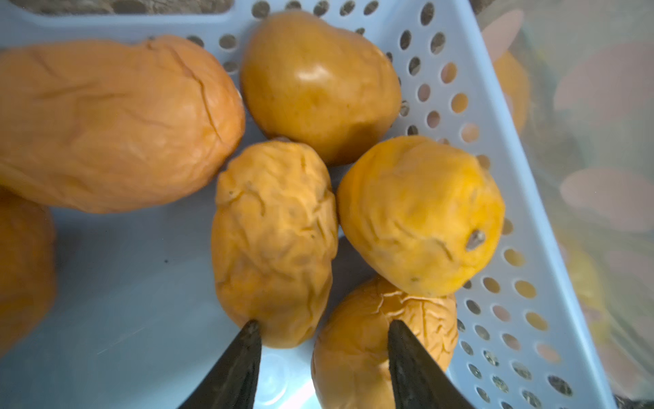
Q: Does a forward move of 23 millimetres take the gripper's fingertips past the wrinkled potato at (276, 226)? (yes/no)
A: Yes
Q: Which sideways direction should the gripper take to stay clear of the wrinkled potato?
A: Right
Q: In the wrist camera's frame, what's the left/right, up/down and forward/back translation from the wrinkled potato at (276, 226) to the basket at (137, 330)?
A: 71 millimetres to the left, 48 millimetres down, 22 millimetres forward
